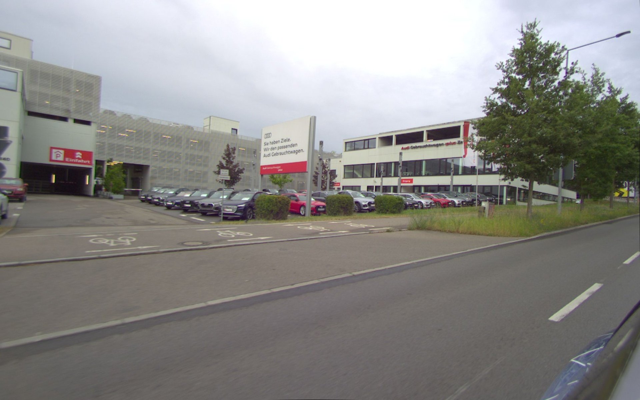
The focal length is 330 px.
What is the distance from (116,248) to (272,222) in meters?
6.65

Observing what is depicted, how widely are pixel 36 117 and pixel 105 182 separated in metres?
12.1

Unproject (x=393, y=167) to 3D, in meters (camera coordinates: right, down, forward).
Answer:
(13.33, -4.72, 56.88)

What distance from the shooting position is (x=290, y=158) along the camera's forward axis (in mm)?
22381

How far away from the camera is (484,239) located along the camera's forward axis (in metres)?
11.9

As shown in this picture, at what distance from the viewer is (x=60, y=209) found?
801 inches

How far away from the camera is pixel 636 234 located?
46.9ft

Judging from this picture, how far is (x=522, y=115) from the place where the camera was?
17.2m

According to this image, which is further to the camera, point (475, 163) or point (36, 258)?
point (475, 163)

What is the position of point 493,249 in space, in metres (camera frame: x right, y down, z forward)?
(5.26, 1.53, 9.82)

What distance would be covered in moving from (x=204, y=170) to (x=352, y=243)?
55.0 meters

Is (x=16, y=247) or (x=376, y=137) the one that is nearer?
(x=16, y=247)

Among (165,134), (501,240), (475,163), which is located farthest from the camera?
(165,134)

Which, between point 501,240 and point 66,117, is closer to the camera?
point 501,240

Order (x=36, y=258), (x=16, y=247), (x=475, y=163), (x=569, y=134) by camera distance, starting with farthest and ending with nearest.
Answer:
(x=475, y=163)
(x=569, y=134)
(x=16, y=247)
(x=36, y=258)

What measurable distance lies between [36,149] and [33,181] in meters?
18.3

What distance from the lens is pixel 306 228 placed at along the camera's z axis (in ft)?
39.5

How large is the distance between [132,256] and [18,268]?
1.77 m

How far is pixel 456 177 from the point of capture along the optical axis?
4819 centimetres

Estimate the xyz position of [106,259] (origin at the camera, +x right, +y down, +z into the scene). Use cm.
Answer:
(-420, 122, 663)

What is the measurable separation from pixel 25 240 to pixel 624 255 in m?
15.3

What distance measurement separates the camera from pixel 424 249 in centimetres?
949

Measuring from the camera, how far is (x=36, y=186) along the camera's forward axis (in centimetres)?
5897
